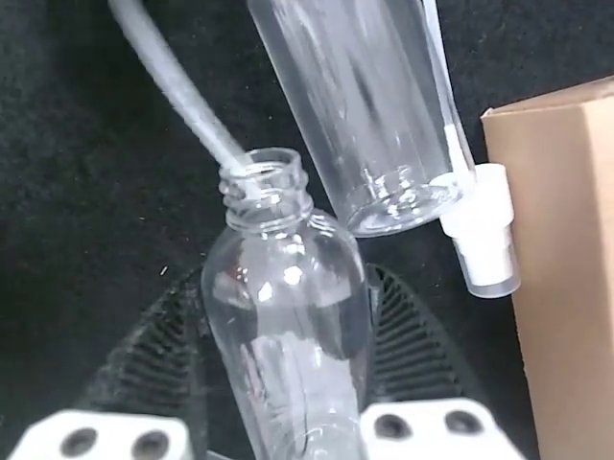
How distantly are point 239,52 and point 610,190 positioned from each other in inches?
4.21

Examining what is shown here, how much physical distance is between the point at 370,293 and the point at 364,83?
0.198 ft

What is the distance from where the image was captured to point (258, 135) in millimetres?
141

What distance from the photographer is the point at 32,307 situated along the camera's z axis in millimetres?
148

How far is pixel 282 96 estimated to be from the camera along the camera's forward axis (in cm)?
13.9

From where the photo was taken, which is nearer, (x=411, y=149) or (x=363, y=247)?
(x=411, y=149)

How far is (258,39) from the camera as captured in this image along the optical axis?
136 millimetres

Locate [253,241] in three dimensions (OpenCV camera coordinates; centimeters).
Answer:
(-1.3, 0.5, 12.3)

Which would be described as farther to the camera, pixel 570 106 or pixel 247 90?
pixel 247 90

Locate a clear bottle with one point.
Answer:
(289, 363)

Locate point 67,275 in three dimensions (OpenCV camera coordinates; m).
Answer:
(-0.078, 0.017, 0.147)

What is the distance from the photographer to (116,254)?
0.479 feet

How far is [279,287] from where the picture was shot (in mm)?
120

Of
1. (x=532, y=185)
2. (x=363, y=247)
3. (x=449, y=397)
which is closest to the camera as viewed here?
(x=449, y=397)

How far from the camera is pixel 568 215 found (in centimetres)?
10.9

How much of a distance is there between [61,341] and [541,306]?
15.8cm

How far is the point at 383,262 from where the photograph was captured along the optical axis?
5.97 inches

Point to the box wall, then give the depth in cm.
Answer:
(567,268), 11.6 cm

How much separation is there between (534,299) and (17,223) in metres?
0.168
